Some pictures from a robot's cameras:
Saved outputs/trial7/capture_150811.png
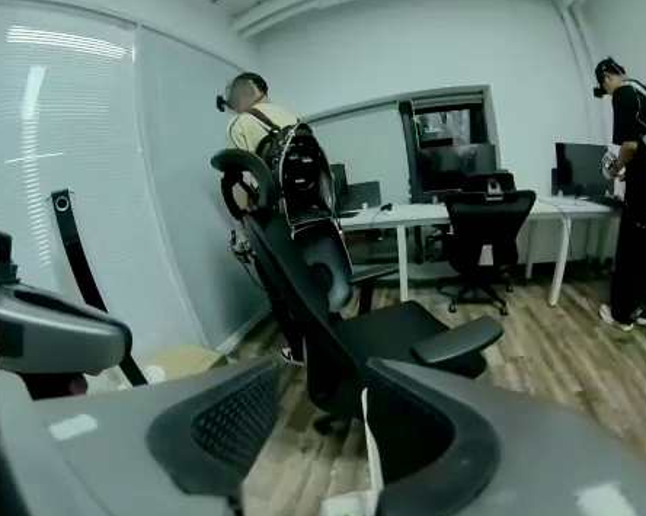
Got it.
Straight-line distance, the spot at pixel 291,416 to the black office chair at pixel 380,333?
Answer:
approximately 0.63 m
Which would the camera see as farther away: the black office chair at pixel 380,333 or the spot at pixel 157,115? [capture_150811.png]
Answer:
the spot at pixel 157,115
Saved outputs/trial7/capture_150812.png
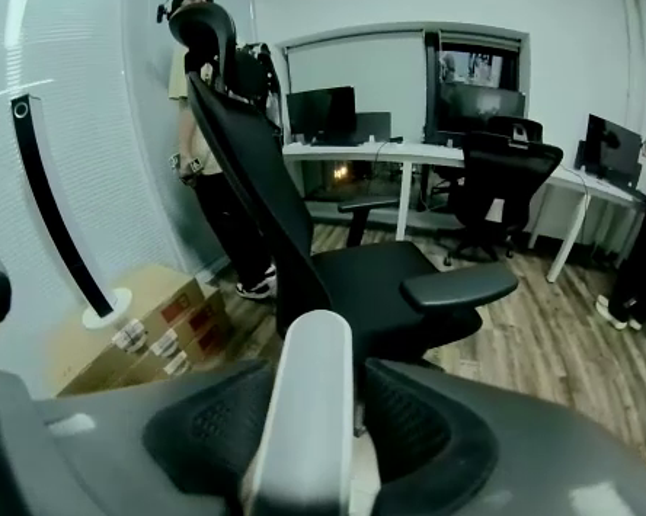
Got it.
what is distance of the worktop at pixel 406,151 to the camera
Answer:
approximately 1.25 m
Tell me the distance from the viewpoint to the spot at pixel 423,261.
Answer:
approximately 0.79 m
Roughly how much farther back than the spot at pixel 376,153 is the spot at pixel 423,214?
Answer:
approximately 0.82 m
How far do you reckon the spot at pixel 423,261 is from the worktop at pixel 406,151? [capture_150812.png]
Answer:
approximately 0.84 m
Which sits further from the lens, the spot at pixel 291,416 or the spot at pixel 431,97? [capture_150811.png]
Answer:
the spot at pixel 431,97
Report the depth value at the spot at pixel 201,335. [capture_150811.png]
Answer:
approximately 1.33 m
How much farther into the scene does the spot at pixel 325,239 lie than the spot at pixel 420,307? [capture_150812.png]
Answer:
approximately 1.56 m
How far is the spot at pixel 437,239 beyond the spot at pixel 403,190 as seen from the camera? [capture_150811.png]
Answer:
approximately 0.56 m
